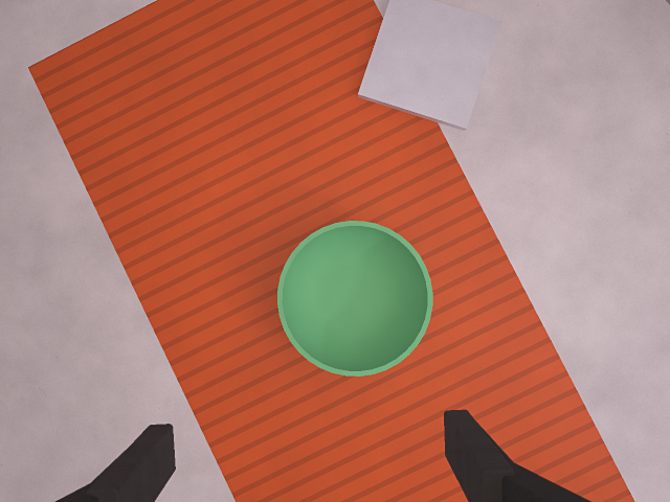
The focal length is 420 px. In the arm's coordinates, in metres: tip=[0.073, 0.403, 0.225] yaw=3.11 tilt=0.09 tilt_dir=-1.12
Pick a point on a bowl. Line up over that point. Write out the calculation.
Bowl: at (355, 298)
Spot straight below the gripper: (329, 351)
Gap right in the image ≈ 0.018 m
Gap up in the image ≈ 0.032 m
Image right, in the arm's axes = (cos(yaw), sin(yaw)) = (cos(3.11), sin(3.11)) = (-1.000, 0.032)
Image up, in the arm's axes = (-sin(yaw), cos(yaw)) = (-0.032, -1.000)
Move = gap right × image right + gap up × image up = 0.018 × (-1.000, 0.032) + 0.032 × (-0.032, -1.000) = (-0.019, -0.031) m
Target = tip + move = (0.073, 0.403) + (-0.019, -0.031) = (0.054, 0.372) m
Distance to move = √((-0.019)² + (-0.031)²) = 0.036 m
Lined up already (within 0.02 m)? 0.036 ≥ 0.02, so no
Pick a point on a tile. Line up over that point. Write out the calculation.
Tile: at (429, 61)
Spot straight below the gripper: (329, 351)
Gap right in the image ≈ 0.076 m
Gap up in the image ≈ 0.189 m
Image right, in the arm's axes = (cos(yaw), sin(yaw)) = (cos(3.11), sin(3.11)) = (-1.000, 0.032)
Image up, in the arm's axes = (-sin(yaw), cos(yaw)) = (-0.032, -1.000)
Move = gap right × image right + gap up × image up = 0.076 × (-1.000, 0.032) + 0.189 × (-0.032, -1.000) = (-0.082, -0.187) m
Target = tip + move = (0.073, 0.403) + (-0.082, -0.187) = (-0.009, 0.216) m
Distance to move = √((-0.082)² + (-0.187)²) = 0.204 m
Lined up already (within 0.02 m)? 0.204 ≥ 0.02, so no
